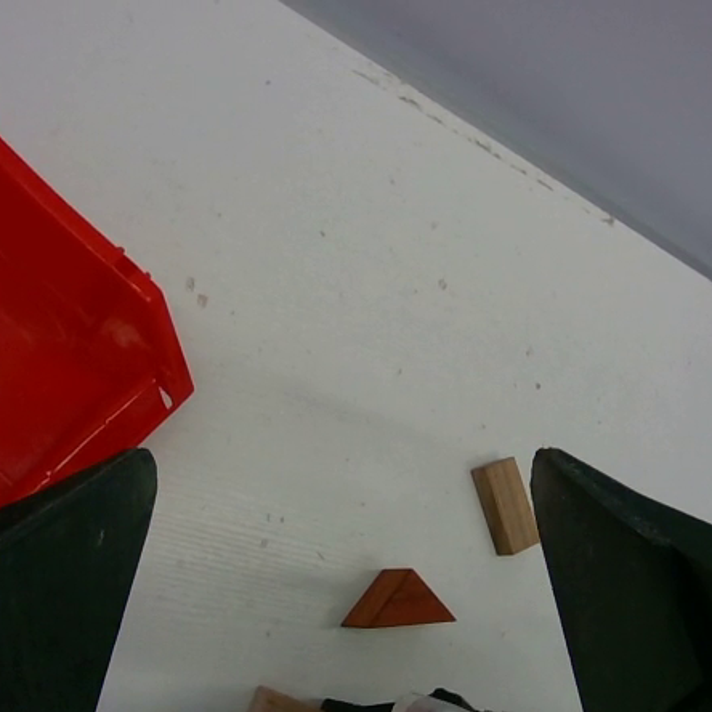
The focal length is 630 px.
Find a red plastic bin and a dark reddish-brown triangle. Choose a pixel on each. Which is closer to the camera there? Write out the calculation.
Red plastic bin: at (16, 356), depth ~ 28.7 cm
Dark reddish-brown triangle: at (398, 600), depth ~ 33.3 cm
Comparison: 28.7 < 33.3
Answer: red plastic bin
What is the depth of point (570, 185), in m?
0.601
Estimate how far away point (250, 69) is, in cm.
40.8
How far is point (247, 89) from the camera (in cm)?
40.3
